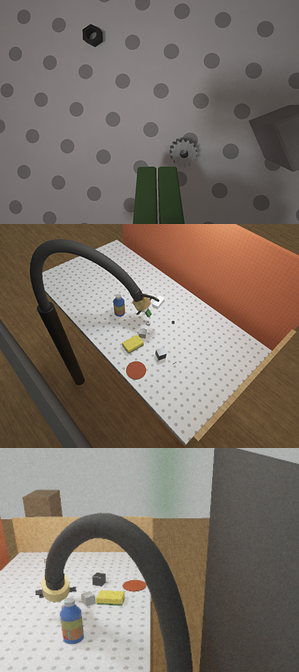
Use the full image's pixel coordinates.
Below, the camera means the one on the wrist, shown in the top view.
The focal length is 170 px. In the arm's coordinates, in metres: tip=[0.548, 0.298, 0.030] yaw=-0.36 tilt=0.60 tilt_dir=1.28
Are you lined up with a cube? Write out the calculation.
Cube: at (279, 136)
Where the gripper would land if it went straight down: (159, 156)
Offset right in the image ≈ 0.085 m
Offset up in the image ≈ 0.024 m
Image right, in the arm's axes = (cos(yaw), sin(yaw)) = (cos(-0.36), sin(-0.36)) = (0.936, -0.352)
Image up, in the arm's axes = (-sin(yaw), cos(yaw)) = (0.352, 0.936)
Move = offset right × image right + offset up × image up = 0.085 × (0.936, -0.352) + 0.024 × (0.352, 0.936) = (0.088, -0.007) m
New position = tip + move = (0.548, 0.298) + (0.088, -0.007) = (0.636, 0.291) m
Distance to move = √(0.088² + (-0.007)²) = 0.088 m
Lined up (within 0.02 m)? 0.088 ≥ 0.02, so no
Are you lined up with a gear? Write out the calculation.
Gear: at (185, 156)
Where the gripper would land if it went straight down: (159, 156)
Offset right in the image ≈ 0.024 m
Offset up in the image ≈ 0.002 m
Image right, in the arm's axes = (cos(yaw), sin(yaw)) = (cos(-0.36), sin(-0.36)) = (0.936, -0.352)
Image up, in the arm's axes = (-sin(yaw), cos(yaw)) = (0.352, 0.936)
Move = offset right × image right + offset up × image up = 0.024 × (0.936, -0.352) + 0.002 × (0.352, 0.936) = (0.023, -0.007) m
New position = tip + move = (0.548, 0.298) + (0.023, -0.007) = (0.571, 0.291) m
Distance to move = √(0.023² + (-0.007)²) = 0.024 m
Lined up (within 0.02 m)? 0.024 ≥ 0.02, so no
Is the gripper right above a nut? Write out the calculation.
Nut: at (89, 32)
Where the gripper would land if it went straight down: (159, 156)
Offset right in the image ≈ -0.063 m
Offset up in the image ≈ 0.119 m
Image right, in the arm's axes = (cos(yaw), sin(yaw)) = (cos(-0.36), sin(-0.36)) = (0.936, -0.352)
Image up, in the arm's axes = (-sin(yaw), cos(yaw)) = (0.352, 0.936)
Move = offset right × image right + offset up × image up = -0.063 × (0.936, -0.352) + 0.119 × (0.352, 0.936) = (-0.017, 0.134) m
New position = tip + move = (0.548, 0.298) + (-0.017, 0.134) = (0.531, 0.432) m
Distance to move = √((-0.017)² + 0.134²) = 0.135 m
Lined up (within 0.02 m)? 0.135 ≥ 0.02, so no
